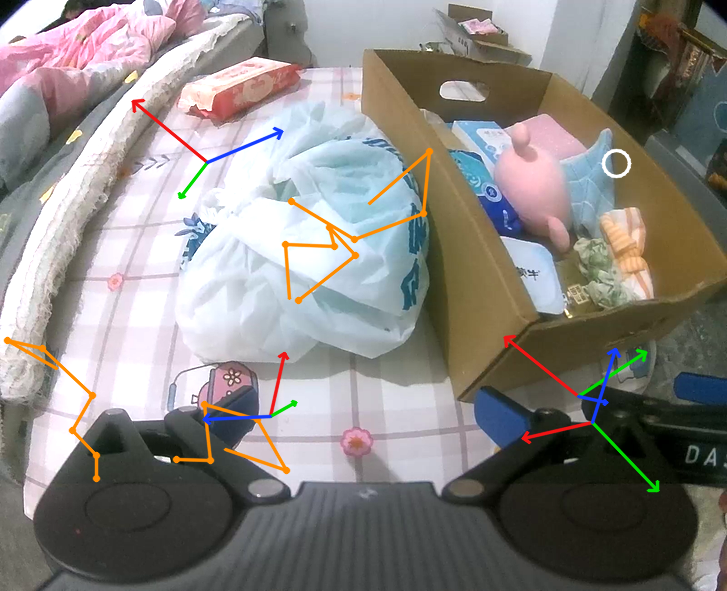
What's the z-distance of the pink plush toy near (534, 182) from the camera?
About 26.1 centimetres.
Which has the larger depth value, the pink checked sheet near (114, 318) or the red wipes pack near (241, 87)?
The red wipes pack is the more distant one.
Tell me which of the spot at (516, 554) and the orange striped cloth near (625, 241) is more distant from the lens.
The farther one is the orange striped cloth near (625, 241).
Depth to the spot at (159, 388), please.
22.5 centimetres, roughly.
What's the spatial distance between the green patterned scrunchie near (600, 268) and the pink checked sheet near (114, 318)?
Roughly 42.7 centimetres in a straight line.
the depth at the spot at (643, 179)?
Its depth is about 26.8 centimetres.
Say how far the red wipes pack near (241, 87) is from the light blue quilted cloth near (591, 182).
That's roughly 49.5 centimetres.
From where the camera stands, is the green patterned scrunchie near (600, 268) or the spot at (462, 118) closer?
The green patterned scrunchie near (600, 268), it seems.
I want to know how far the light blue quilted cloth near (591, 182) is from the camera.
Looks like 29.3 centimetres.
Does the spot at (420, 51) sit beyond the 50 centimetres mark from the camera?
no
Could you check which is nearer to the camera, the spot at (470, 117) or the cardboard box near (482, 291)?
Closer: the cardboard box near (482, 291)
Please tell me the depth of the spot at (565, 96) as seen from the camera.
Around 34.7 centimetres.
